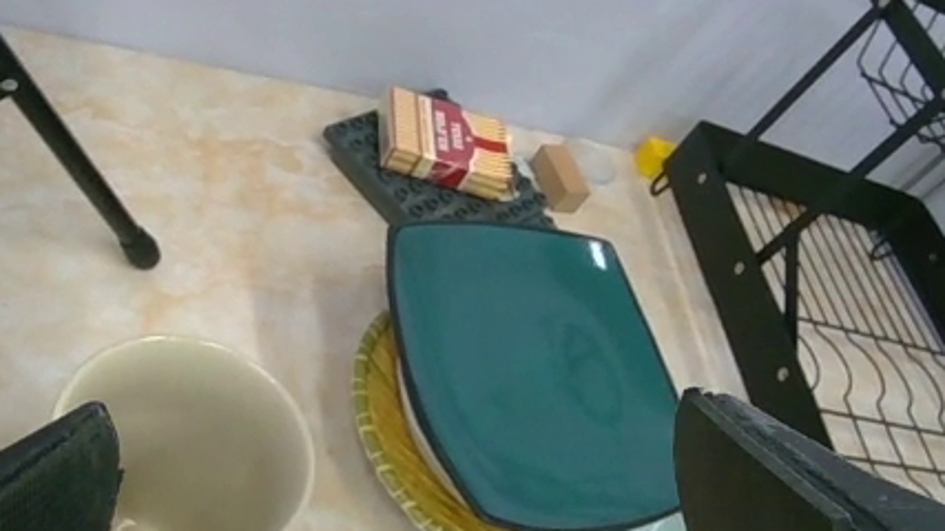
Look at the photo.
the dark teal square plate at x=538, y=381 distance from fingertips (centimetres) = 38.2
